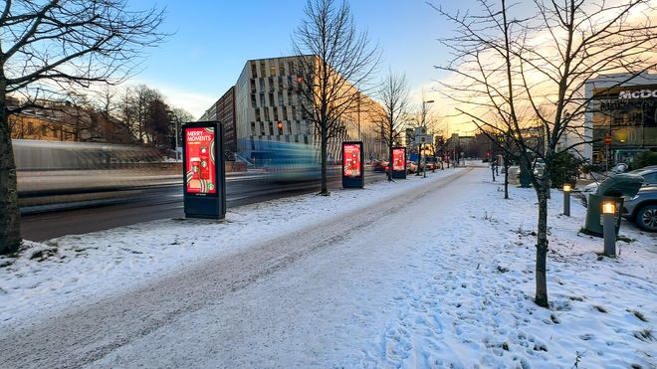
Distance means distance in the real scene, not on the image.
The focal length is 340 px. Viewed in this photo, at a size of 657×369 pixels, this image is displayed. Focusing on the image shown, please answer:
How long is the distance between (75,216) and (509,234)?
1320 centimetres

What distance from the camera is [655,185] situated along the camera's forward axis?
9289 millimetres

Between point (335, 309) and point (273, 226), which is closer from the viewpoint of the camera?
point (335, 309)

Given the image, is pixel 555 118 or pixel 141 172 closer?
pixel 555 118

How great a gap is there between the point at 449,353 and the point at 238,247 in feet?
16.3

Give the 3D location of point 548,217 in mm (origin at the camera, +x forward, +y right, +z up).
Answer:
(10453, 6859, -1022)

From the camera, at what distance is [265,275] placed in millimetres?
5246

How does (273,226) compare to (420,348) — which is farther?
(273,226)

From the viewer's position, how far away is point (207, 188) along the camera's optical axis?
9820mm

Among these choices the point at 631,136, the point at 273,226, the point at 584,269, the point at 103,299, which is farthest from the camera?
the point at 631,136

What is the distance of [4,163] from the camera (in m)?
5.99

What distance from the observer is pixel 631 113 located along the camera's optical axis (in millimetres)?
4414

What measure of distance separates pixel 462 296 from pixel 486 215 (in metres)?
6.56

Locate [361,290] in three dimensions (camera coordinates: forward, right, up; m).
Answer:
(4.57, 0.45, -1.45)

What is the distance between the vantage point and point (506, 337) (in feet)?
11.0

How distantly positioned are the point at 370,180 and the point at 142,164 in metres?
17.8

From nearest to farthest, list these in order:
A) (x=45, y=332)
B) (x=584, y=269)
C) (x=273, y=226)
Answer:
(x=45, y=332) < (x=584, y=269) < (x=273, y=226)

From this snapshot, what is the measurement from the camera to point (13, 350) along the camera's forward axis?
3223 mm

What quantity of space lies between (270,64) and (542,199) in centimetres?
7524

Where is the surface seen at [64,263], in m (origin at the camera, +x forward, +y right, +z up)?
(5.86, -4.61, -1.37)

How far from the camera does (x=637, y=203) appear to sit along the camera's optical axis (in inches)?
363

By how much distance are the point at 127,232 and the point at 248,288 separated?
5.31 metres

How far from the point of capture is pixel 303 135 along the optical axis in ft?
236
